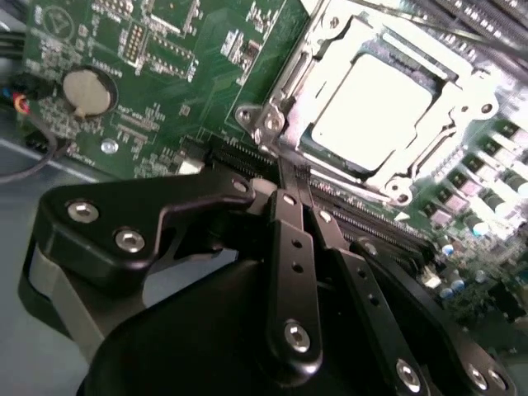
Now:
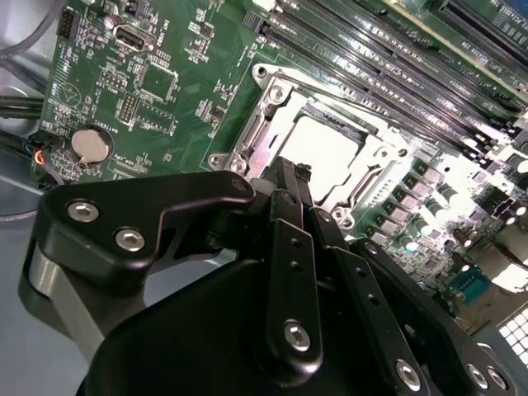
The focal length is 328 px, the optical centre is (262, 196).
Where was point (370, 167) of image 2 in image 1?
[443, 127]
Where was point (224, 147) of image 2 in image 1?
[257, 97]
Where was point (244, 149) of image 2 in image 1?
[283, 99]
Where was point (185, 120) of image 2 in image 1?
[207, 59]
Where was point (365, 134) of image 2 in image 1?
[443, 81]
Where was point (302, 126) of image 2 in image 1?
[361, 68]
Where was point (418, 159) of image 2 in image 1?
[504, 118]
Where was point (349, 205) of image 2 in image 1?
[409, 176]
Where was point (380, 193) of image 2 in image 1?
[450, 161]
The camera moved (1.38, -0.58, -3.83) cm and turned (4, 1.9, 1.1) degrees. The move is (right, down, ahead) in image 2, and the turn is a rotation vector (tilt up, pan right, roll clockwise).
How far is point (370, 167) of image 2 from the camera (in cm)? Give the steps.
In image 1: (443, 127)
Lens distortion: small
With the camera's turn undone = (443, 127) rotated by (-4, -1.9, -1.1) degrees = (426, 148)
Shift in x = 426 - 370 = 56 px
Pixels from centre = 426 - 262 = 164 px
Depth = (focal length × move right - pixels from centre × move ahead) / shift = (328 × 1.38 - 164 × (-3.83)) / 56 = (452.64 - (-628.12)) / 56 = 1080.76 / 56 = 19.3 cm
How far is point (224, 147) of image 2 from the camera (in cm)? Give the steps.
In image 1: (257, 97)
Lens distortion: small
With the camera's turn undone = (257, 97) rotated by (-4, -1.9, -1.1) degrees = (245, 122)
Shift in y = 122 - 147 = -25 px
Pixels from centre = 122 - 196 = -74 px
Depth = (focal length × move down - pixels from centre × move ahead) / shift = (328 × (-0.58) - (-74) × (-3.83)) / (-25) = (-190.24 - 283.42) / (-25) = -473.66 / (-25) = 18.9 cm
